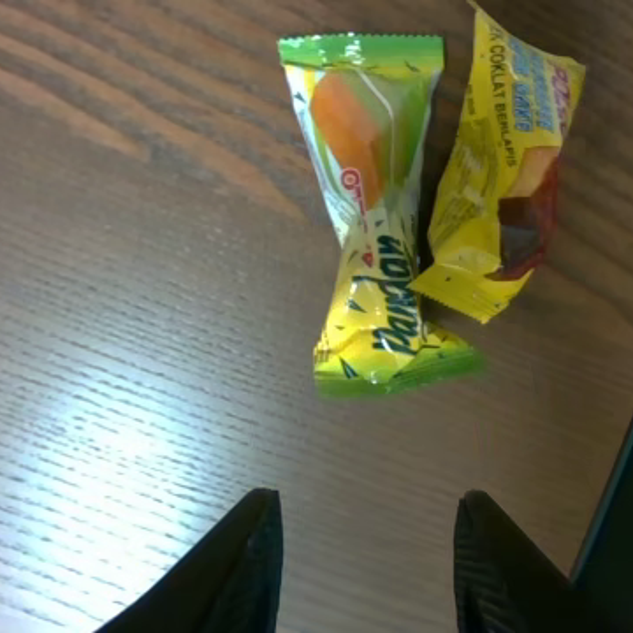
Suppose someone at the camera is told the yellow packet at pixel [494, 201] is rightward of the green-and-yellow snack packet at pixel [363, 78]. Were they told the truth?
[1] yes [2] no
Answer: [1] yes
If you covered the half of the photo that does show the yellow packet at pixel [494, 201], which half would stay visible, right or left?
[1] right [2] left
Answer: [2] left
